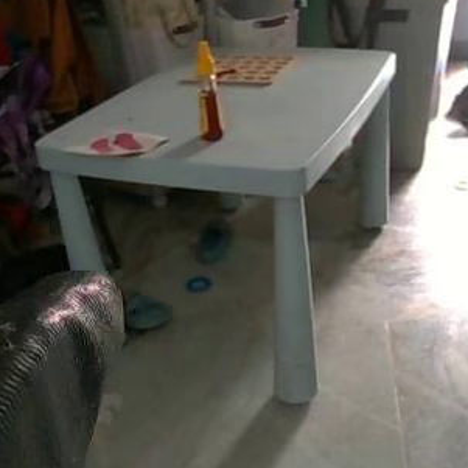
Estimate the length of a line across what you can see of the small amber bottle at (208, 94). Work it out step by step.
Physical size ≈ 15.5 cm
Endpoints: (205, 41), (212, 140)
Size in the image = √((212 - 205)² + (140 - 41)²) = 99 px
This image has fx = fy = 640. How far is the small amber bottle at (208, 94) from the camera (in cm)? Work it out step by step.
Depth = focal length × physical size / size in the image = 640 × 15.5 / 99 = 100.2 cm
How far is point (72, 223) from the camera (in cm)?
115.8
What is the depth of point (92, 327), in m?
0.089
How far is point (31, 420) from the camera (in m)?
0.068
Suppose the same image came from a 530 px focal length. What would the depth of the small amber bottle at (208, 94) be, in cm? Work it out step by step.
Depth = focal length × physical size / size in the image = 530 × 15.5 / 99 = 83.0 cm
